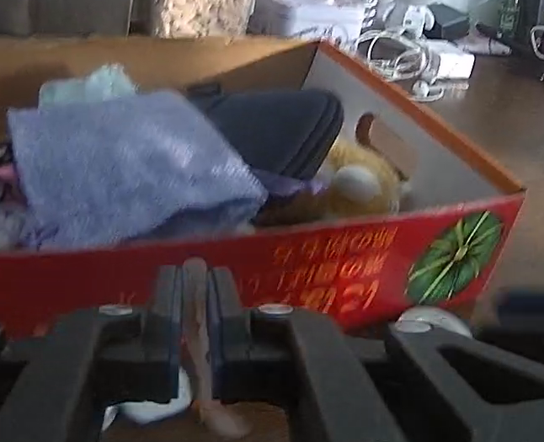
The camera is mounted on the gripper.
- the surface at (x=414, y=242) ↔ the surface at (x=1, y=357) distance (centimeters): 22.1
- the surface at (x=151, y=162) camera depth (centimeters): 26.4
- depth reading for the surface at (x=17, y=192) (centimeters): 26.0
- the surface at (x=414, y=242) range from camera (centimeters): 28.2
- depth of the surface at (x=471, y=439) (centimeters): 6.9
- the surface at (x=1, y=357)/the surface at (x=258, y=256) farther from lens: surface at (x=258, y=256)
